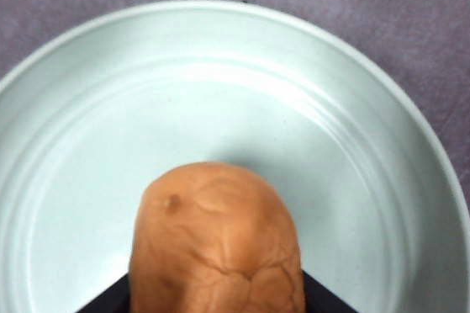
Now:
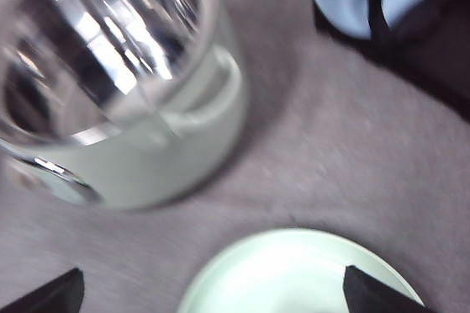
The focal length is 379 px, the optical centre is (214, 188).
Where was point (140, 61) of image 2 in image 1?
out of view
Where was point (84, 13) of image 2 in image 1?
out of view
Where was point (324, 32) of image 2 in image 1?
out of view
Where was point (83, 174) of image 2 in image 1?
out of view
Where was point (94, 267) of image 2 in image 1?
out of view
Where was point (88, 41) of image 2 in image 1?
out of view
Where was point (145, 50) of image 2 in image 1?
out of view
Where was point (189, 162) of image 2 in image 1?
out of view
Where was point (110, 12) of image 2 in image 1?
out of view
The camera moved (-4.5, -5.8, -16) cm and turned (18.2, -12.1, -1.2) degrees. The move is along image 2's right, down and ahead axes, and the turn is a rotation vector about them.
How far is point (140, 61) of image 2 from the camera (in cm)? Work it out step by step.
Same point in image 1: out of view, so can't triangulate
Estimated depth ≈ 42.3 cm
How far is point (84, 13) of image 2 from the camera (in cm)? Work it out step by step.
Same point in image 1: out of view, so can't triangulate
Estimated depth ≈ 39.8 cm
